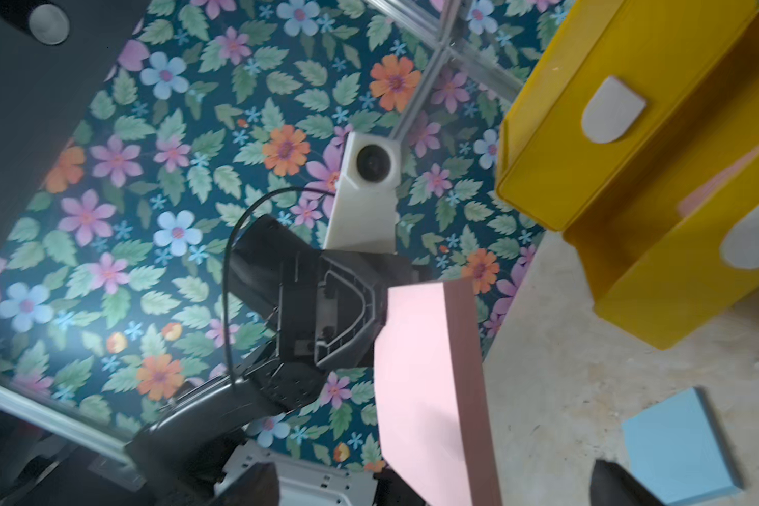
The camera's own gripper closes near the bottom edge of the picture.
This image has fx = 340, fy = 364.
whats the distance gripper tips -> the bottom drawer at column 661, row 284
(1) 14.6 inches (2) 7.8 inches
(2)
